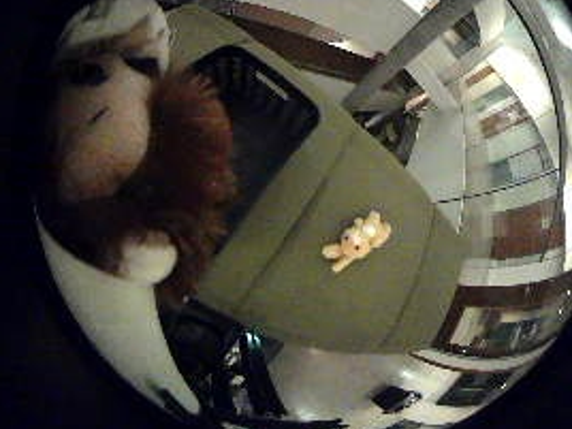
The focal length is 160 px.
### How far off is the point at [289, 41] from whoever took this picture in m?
From the lens, the point at [289, 41] is about 2.6 m away.

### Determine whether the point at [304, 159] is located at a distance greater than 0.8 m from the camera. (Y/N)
N

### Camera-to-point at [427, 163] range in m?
In this image, the depth of the point at [427, 163] is roughly 2.6 m.

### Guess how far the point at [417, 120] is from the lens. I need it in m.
The point at [417, 120] has a depth from the camera of 3.7 m.

